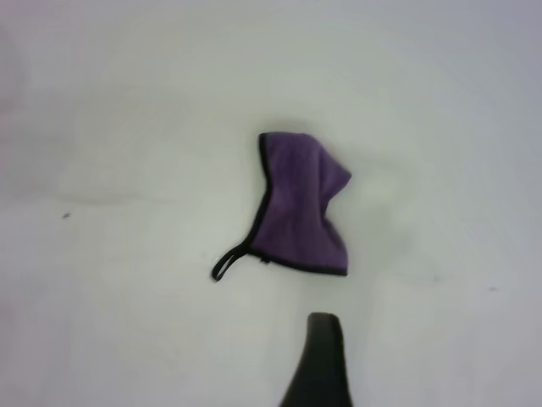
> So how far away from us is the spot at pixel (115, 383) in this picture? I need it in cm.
51.2 centimetres
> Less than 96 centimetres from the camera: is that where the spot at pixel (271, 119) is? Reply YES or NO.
YES
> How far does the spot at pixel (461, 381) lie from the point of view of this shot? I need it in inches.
20.8 inches
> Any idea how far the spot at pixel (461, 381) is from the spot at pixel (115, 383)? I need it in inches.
13.7 inches
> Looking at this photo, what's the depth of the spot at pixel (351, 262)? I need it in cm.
51.8 centimetres
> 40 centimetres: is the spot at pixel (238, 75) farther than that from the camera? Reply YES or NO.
YES
